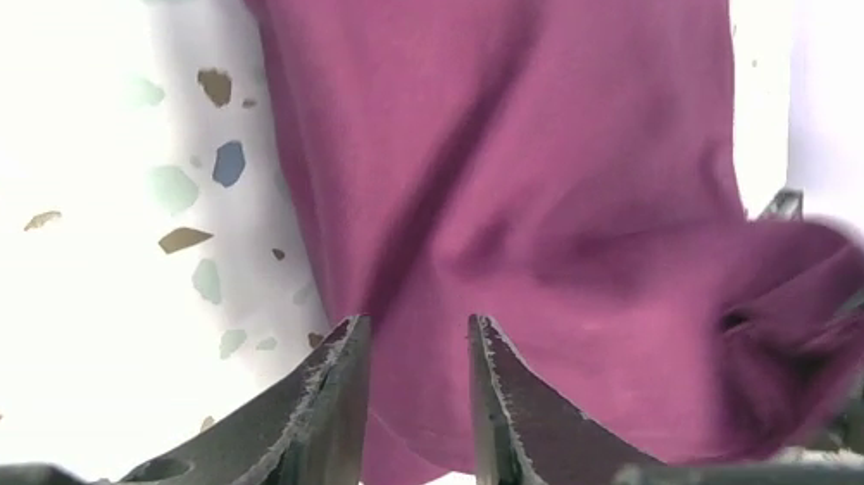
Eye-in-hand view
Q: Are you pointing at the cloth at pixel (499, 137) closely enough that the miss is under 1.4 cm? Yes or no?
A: No.
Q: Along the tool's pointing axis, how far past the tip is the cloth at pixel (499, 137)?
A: About 9.1 cm.
